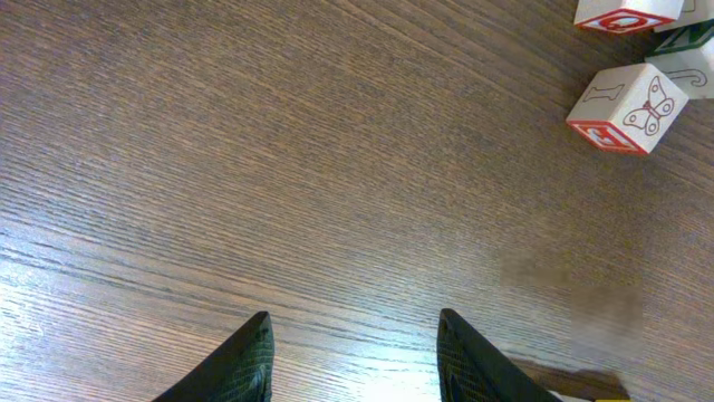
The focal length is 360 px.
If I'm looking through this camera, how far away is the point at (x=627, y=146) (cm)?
17.6 cm
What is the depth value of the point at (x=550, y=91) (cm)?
18.8 cm
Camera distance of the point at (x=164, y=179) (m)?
0.170 m
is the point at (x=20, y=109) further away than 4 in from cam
Yes
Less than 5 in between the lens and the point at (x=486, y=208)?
No
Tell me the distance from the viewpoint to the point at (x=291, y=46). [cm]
16.5 cm
